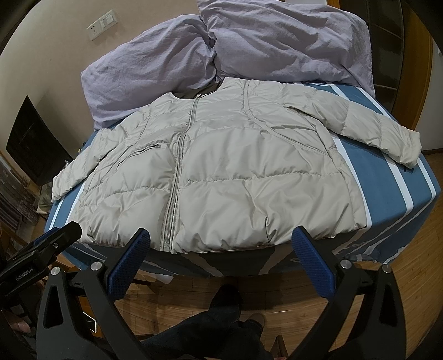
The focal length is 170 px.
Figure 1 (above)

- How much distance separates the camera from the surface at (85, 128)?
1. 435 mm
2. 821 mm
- 2
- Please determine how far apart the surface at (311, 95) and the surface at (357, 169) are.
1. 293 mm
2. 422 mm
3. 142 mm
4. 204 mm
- 4
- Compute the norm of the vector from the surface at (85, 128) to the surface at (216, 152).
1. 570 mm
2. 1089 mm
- 2
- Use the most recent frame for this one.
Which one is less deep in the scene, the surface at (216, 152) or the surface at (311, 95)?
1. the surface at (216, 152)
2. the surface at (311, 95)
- 1
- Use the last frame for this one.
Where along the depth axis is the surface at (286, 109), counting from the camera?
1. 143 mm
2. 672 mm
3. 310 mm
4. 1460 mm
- 3
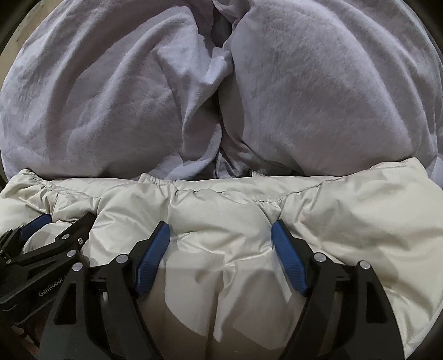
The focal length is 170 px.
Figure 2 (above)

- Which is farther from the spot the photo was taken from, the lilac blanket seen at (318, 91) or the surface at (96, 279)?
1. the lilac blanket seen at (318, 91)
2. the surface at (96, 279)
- 1
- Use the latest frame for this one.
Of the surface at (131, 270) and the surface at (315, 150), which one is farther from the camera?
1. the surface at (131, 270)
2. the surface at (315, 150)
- 2
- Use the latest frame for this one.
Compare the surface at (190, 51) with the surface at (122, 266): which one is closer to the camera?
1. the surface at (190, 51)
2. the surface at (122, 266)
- 2
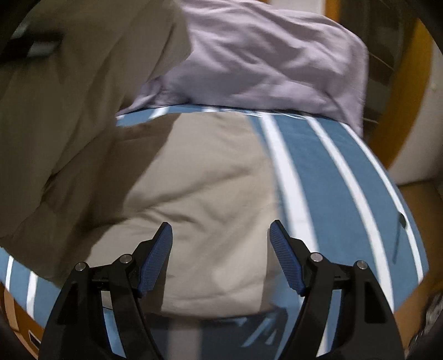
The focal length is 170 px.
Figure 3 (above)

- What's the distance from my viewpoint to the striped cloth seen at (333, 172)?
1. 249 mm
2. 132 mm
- 1
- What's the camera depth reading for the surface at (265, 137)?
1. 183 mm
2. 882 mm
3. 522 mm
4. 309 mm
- 4
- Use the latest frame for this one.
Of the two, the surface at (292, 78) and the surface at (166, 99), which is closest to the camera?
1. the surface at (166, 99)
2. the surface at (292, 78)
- 2
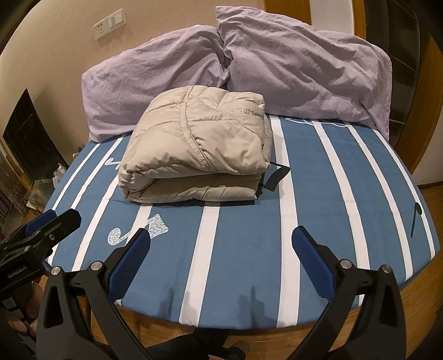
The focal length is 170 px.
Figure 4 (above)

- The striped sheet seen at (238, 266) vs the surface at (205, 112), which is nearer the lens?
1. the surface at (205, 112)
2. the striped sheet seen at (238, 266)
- 2
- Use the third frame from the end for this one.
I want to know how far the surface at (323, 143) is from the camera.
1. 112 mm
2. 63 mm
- 1
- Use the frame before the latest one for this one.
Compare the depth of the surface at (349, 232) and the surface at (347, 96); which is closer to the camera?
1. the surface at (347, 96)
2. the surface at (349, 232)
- 2
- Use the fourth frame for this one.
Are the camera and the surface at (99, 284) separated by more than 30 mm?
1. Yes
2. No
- 1
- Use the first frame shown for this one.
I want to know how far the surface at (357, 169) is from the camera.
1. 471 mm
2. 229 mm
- 2
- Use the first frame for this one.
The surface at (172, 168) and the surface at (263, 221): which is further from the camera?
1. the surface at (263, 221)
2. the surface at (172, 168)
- 2
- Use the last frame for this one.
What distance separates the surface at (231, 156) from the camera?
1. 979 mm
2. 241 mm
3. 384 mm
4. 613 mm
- 2
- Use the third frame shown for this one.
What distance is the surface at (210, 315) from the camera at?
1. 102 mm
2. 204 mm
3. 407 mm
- 1
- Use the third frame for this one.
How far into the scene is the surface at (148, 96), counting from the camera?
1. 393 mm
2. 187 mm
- 1
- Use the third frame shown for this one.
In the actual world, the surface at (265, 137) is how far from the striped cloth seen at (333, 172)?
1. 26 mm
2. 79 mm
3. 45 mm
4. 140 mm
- 4
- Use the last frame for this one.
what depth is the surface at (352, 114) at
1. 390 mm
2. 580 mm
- 1
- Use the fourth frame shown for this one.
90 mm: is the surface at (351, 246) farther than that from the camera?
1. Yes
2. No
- 1
